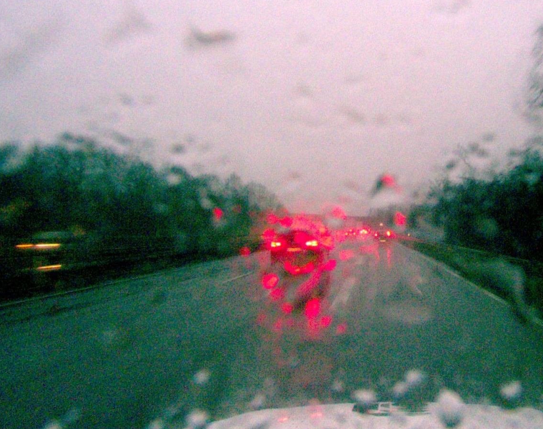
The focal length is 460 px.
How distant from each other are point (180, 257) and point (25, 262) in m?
10.2

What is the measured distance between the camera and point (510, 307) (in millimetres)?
8138

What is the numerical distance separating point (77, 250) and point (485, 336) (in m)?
15.3

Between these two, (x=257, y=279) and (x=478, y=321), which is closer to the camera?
(x=478, y=321)

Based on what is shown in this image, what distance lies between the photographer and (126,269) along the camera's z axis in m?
19.2

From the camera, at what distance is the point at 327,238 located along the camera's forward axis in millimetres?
15522

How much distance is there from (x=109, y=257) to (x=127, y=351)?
511 inches

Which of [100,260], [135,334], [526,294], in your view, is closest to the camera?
[135,334]

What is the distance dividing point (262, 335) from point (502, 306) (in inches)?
197

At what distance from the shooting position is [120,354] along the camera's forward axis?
650 cm

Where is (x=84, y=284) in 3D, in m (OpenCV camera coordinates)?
(-5.47, 2.14, 16.00)

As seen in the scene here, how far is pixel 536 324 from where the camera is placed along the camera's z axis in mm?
6543

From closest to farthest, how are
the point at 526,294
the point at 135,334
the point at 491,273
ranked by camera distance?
the point at 135,334 < the point at 526,294 < the point at 491,273

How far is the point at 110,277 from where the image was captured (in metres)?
17.6

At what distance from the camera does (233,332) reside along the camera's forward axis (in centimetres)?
722

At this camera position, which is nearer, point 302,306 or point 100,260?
point 302,306

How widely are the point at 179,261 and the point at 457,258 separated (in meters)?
13.5

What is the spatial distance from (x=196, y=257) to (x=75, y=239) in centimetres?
880

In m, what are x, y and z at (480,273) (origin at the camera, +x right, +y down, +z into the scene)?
(6.88, 1.94, 14.22)

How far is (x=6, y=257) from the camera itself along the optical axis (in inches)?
605

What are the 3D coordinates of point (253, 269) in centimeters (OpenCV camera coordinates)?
(-47, 181, 1588)

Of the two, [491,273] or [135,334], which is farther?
[491,273]

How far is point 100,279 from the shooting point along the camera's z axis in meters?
17.1
